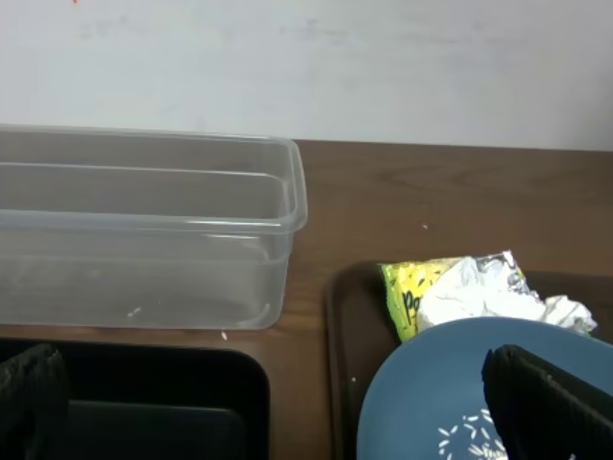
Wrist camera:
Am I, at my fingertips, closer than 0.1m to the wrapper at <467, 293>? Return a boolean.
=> false
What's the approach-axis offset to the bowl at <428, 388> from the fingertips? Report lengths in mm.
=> 117
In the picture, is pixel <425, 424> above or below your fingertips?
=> below
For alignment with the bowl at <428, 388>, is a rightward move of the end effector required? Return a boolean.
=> true
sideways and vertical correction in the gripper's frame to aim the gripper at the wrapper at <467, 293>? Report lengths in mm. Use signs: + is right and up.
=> (139, -125)
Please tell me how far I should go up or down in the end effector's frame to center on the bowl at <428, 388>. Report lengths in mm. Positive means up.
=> -134
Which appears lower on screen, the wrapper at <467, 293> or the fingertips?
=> the fingertips
